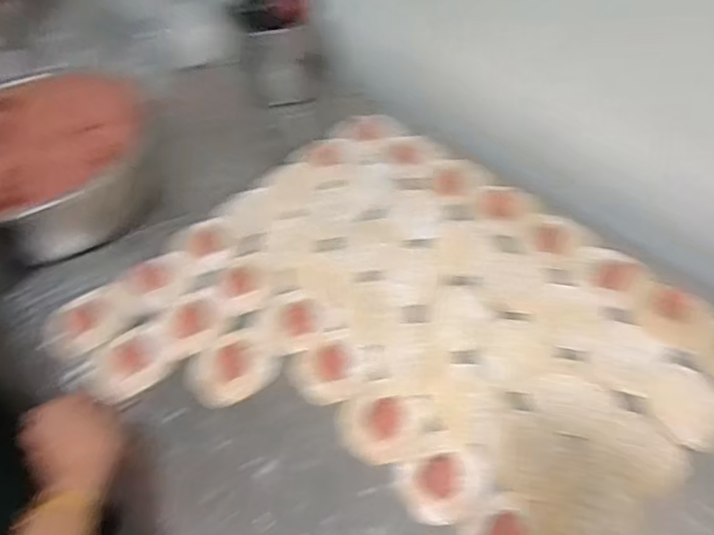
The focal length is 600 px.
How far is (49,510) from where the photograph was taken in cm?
44.1

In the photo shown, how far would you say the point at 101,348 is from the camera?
0.67 m

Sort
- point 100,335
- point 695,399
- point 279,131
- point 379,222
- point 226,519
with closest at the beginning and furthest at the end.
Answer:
point 226,519 < point 695,399 < point 100,335 < point 379,222 < point 279,131

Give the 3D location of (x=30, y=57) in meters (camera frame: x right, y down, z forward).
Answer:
(-0.509, -0.328, 0.953)

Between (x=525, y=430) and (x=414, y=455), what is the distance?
11.1 cm

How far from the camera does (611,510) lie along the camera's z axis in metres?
0.53

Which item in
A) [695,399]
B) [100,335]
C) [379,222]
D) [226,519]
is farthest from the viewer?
[379,222]

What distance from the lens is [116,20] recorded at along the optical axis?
1008mm

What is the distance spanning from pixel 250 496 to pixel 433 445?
17.9 cm

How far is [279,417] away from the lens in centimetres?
61.4

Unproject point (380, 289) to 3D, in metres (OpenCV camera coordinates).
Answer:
(0.028, 0.026, 0.708)

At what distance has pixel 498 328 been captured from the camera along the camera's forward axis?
66.1 centimetres

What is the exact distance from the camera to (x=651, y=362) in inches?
24.64

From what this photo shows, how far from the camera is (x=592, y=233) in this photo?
0.74 metres

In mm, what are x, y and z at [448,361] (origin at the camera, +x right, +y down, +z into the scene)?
(98, 100, 638)

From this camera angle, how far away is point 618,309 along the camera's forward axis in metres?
0.66

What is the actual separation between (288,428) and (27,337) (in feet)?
1.21

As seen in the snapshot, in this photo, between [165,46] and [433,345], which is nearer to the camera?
[433,345]

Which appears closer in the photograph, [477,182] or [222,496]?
[222,496]

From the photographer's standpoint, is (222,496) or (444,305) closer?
(222,496)

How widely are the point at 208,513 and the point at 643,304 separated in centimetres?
50.0

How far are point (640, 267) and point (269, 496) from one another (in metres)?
0.48

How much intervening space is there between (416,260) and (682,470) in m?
0.35
